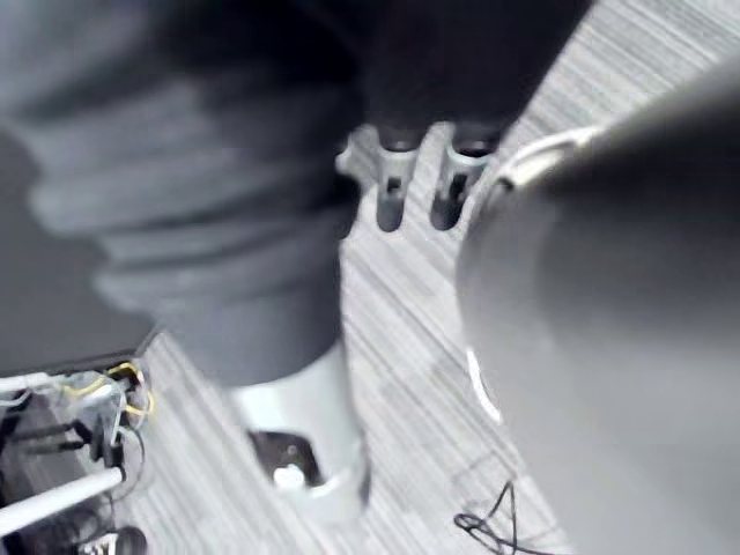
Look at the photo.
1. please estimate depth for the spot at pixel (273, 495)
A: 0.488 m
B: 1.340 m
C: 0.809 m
C
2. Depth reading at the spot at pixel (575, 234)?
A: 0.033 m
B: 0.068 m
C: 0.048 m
B
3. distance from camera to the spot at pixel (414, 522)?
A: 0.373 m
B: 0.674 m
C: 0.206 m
B
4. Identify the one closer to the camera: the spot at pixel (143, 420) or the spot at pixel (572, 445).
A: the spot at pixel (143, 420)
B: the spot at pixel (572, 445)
B
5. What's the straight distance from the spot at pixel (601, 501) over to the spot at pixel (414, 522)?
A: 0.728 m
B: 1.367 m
A
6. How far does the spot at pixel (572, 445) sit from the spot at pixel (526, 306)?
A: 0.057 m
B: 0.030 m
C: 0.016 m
B
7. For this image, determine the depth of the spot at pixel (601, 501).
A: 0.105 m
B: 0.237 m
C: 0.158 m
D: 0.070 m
D
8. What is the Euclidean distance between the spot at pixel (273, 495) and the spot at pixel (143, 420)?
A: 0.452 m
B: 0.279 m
A
